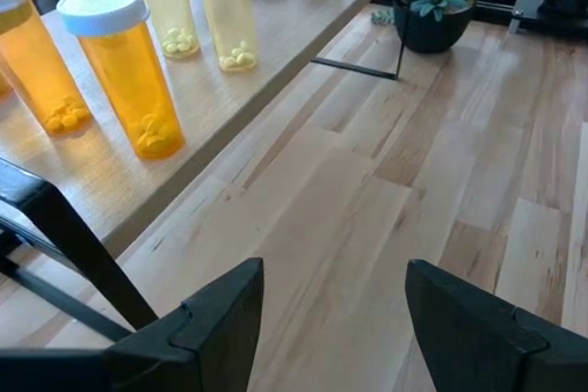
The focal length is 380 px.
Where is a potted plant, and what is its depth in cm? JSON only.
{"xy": [445, 27], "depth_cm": 45.5}
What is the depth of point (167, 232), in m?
0.33
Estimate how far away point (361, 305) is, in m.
0.28
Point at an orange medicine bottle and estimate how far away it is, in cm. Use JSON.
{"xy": [108, 24], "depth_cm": 13.3}
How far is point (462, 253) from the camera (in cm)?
30.0
